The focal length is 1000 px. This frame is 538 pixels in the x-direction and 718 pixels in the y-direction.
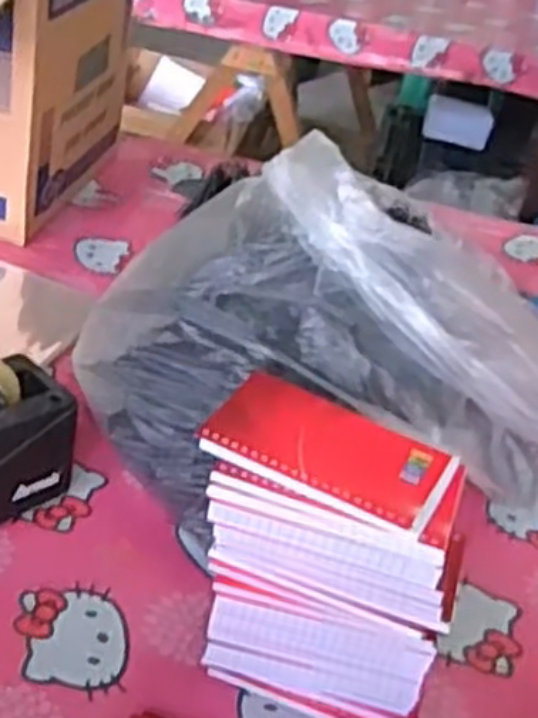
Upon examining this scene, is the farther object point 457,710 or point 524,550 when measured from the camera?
point 524,550

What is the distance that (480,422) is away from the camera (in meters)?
0.80

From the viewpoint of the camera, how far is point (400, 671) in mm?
632

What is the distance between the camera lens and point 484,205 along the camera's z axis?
260.2cm

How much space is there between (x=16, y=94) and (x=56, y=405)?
0.43 meters

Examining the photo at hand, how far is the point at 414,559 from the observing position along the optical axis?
568 mm

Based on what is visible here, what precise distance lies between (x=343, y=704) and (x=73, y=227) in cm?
68.5

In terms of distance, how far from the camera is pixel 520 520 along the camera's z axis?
0.86 meters

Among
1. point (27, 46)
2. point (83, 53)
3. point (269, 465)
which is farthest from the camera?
point (83, 53)

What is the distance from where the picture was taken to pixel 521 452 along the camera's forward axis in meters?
0.86

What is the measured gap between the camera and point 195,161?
1.37 meters

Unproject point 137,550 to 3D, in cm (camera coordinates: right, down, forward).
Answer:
(-9.9, 14.2, 74.6)

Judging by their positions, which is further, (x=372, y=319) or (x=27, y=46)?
(x=27, y=46)

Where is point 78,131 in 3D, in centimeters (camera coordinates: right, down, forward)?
(-22.6, -27.1, 116.7)

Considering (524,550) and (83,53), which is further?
(83,53)

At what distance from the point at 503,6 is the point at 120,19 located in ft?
5.70

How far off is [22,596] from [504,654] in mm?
341

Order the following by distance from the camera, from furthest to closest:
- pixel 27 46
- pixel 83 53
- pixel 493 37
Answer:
pixel 493 37 > pixel 83 53 > pixel 27 46

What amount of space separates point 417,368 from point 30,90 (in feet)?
1.74

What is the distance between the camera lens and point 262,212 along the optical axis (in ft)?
2.47

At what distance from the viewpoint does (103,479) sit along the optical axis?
80.8 cm

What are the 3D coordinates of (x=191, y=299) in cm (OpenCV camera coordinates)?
(-5.8, -4.4, 73.1)

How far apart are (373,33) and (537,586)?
68.40 inches
